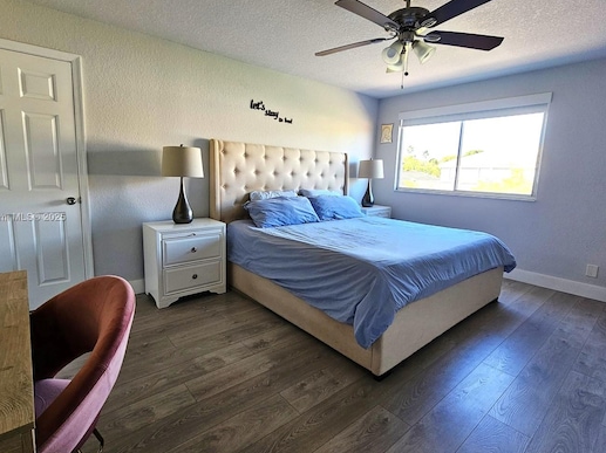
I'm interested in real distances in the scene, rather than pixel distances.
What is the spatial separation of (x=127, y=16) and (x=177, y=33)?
41 cm

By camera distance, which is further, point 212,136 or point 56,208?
point 212,136

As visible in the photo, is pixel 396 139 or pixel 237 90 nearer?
pixel 237 90

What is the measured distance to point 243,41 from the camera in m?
2.74

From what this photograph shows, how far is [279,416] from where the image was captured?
1.58m

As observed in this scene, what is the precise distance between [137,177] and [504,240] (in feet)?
13.6

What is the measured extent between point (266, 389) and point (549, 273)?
11.3ft

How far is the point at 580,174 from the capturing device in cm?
323

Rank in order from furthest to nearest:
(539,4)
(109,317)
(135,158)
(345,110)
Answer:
(345,110), (135,158), (539,4), (109,317)

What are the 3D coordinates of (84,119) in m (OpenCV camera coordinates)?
(-1.83, -0.89, 2.43)

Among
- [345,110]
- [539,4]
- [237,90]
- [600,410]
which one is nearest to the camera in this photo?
[600,410]

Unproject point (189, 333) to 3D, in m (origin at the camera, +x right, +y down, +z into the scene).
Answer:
(-0.87, 0.81, 2.29)

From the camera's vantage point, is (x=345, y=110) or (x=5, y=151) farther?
(x=345, y=110)

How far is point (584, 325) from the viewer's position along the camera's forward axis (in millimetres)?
2650

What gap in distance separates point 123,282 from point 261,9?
7.11 feet

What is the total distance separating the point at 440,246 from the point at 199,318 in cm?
202

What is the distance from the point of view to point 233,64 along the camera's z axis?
320 centimetres

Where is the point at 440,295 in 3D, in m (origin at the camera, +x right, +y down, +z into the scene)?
(0.98, 0.49, 2.23)

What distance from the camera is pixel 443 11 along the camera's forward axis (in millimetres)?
1685

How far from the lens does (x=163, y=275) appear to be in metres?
2.62

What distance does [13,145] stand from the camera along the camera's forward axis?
2.19 m

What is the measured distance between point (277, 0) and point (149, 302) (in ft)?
8.87

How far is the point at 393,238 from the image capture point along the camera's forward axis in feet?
8.69
